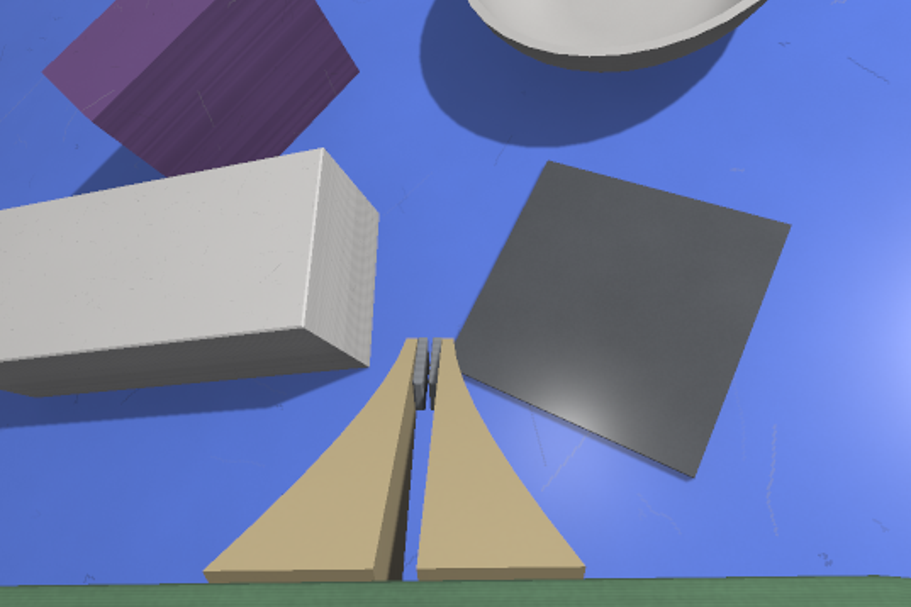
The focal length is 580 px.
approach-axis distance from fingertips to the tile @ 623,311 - 3 cm
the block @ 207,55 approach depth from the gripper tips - 9 cm
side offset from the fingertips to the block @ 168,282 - 8 cm left
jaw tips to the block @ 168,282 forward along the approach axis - 4 cm
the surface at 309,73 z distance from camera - 21 cm
